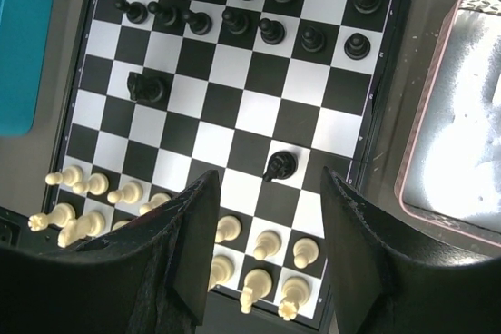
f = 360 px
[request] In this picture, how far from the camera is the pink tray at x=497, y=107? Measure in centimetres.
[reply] Around 28.7 cm.
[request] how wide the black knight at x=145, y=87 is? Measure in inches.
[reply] Around 1.0 in.
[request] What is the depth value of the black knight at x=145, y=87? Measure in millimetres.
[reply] Around 317 mm.
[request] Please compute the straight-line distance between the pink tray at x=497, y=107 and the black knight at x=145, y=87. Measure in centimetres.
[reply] Around 29.9 cm.
